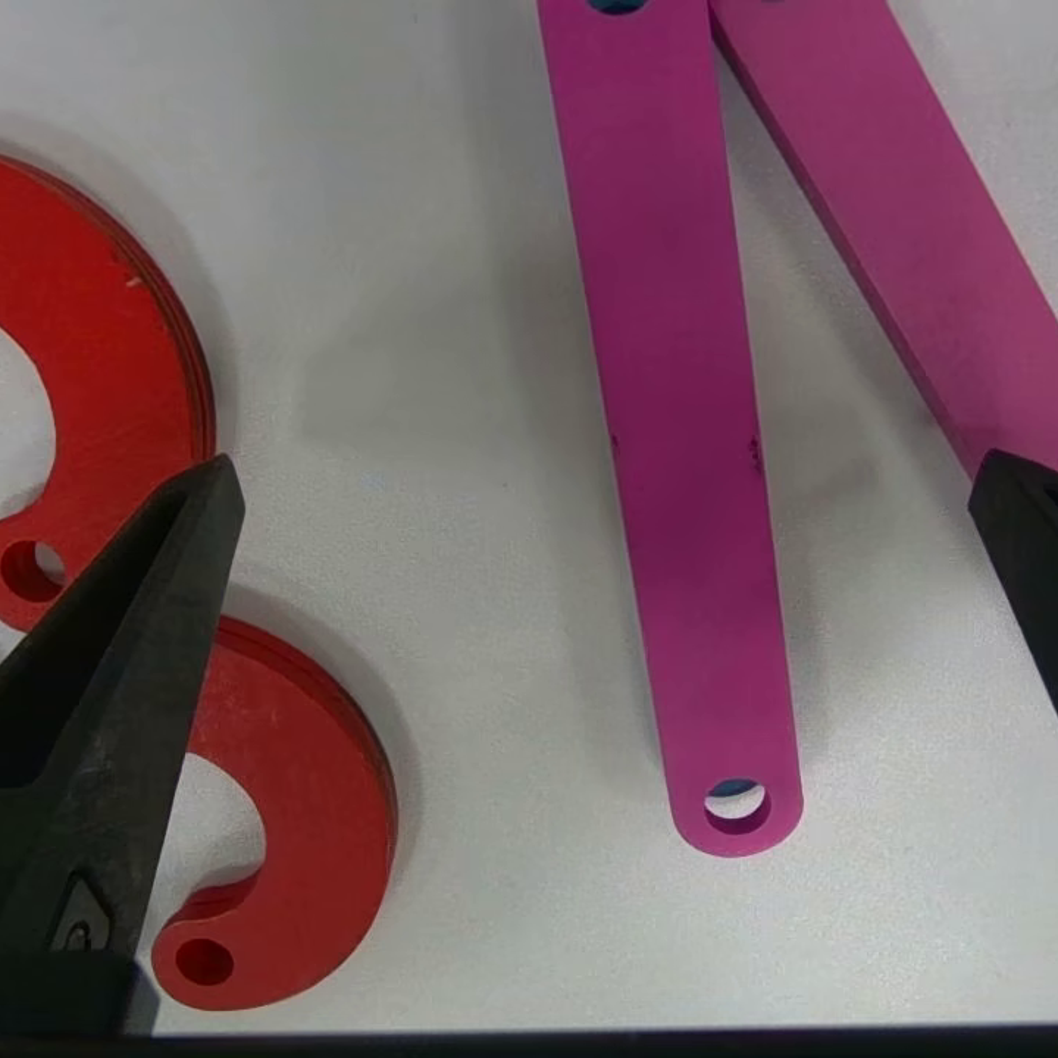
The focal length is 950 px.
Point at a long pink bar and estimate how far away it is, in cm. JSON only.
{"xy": [631, 60], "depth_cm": 11.2}
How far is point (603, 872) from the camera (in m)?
0.157
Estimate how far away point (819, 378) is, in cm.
13.2
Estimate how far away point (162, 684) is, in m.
0.095
